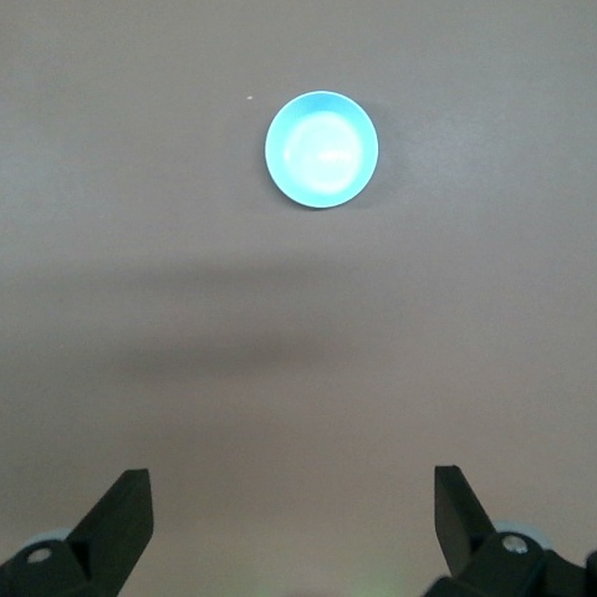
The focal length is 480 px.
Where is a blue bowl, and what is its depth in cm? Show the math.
Position in the image: (322, 151)
Opposite edges: (280, 190), (363, 108)
Size in the image = √((363 − 280)² + (190 − 108)²) = 117 px
True size ≈ 12.7 cm
Distance = focal length × true size / size in the image = 480 × 12.7 / 117 = 52.1 cm
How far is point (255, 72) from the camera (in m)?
0.537
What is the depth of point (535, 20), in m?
0.515
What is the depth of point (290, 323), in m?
0.595
